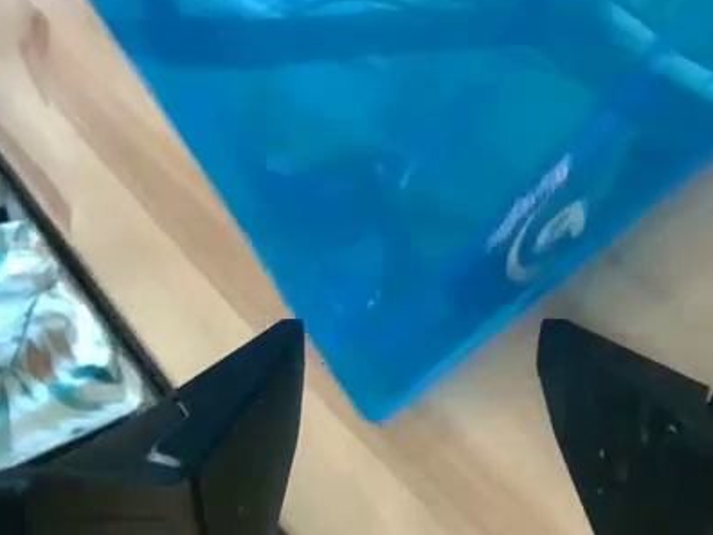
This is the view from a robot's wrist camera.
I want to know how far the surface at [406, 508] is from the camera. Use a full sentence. The camera depth at the surface at [406, 508] is 160mm.
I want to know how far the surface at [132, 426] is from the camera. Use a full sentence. The camera depth at the surface at [132, 426] is 69mm.
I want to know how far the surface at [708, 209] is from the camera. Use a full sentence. The camera depth at the surface at [708, 209] is 88mm.
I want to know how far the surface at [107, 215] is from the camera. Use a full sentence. The camera depth at the surface at [107, 215] is 245mm.
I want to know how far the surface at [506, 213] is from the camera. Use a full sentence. The camera depth at the surface at [506, 213] is 113mm.
